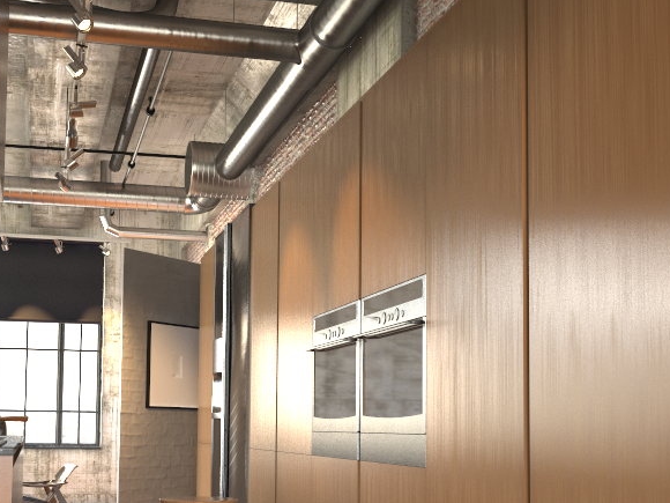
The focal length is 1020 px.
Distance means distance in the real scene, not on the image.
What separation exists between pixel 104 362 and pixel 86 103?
33.4 feet

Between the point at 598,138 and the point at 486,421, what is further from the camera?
the point at 486,421

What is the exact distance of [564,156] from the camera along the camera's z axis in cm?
322

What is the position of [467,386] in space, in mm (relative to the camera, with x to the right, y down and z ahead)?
(488, 500, 3784)

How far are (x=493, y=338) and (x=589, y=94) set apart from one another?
0.93m

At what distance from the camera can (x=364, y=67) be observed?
7.94 metres

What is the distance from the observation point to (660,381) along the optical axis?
8.68ft

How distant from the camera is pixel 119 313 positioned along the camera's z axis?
56.9ft

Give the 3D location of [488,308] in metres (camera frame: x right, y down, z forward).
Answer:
(0.54, 0.20, 3.66)

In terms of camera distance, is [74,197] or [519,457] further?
[74,197]

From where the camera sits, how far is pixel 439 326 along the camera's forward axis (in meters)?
4.08

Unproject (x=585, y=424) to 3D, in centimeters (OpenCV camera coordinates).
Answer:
(72, 50, 298)

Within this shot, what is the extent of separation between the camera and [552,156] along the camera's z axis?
10.8 feet

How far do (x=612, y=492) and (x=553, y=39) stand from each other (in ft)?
4.67

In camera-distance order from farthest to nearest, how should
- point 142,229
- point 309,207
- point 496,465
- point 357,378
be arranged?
1. point 142,229
2. point 309,207
3. point 357,378
4. point 496,465

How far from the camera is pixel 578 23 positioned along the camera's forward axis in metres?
3.20

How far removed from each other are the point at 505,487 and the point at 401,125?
185cm

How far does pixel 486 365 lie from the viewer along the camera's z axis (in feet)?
11.9

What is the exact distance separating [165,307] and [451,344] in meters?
7.07

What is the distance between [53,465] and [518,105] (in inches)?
577

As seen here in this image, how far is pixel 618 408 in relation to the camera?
9.24 feet

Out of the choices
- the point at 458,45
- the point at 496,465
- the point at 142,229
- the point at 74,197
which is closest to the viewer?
the point at 496,465
